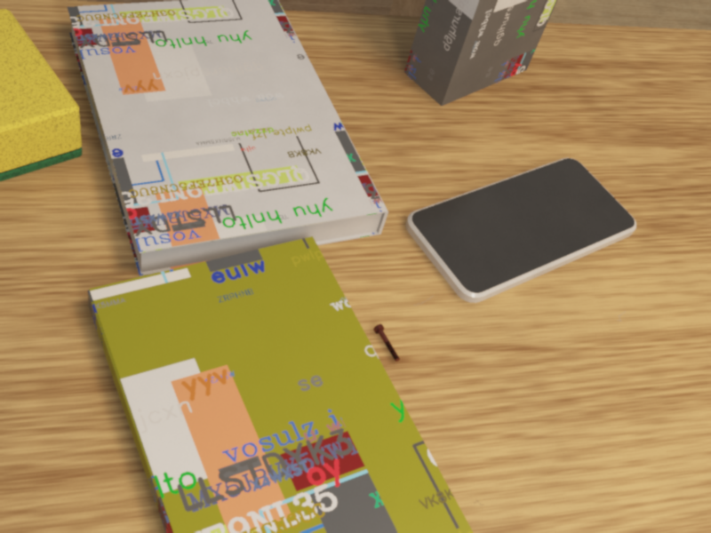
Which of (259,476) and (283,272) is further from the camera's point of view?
(283,272)

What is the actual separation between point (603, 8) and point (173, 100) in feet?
3.785

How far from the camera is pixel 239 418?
38.7 centimetres

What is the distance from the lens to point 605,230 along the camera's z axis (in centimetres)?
52.5

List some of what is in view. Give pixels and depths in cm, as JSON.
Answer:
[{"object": "phone", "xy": [519, 228], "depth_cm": 51.1}]

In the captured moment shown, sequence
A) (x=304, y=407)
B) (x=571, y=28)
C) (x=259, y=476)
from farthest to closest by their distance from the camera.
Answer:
(x=571, y=28) > (x=304, y=407) > (x=259, y=476)

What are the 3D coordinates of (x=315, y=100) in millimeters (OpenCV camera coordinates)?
(-26, -105, 528)

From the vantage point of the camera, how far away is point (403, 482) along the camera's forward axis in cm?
38.3

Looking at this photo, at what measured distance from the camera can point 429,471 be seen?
1.277ft

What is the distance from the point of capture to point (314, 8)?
2153mm

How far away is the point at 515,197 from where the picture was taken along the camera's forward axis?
1.730 ft

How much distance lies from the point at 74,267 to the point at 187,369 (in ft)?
0.306

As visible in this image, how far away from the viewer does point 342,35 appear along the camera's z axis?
611 millimetres

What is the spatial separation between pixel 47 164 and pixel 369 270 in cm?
19.3

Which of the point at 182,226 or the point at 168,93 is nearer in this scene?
the point at 182,226

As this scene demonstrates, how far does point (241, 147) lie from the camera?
48.9 centimetres

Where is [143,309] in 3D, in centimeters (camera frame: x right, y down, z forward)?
(-10.5, 2.1, 41.4)

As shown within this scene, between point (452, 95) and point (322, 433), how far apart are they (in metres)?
0.287
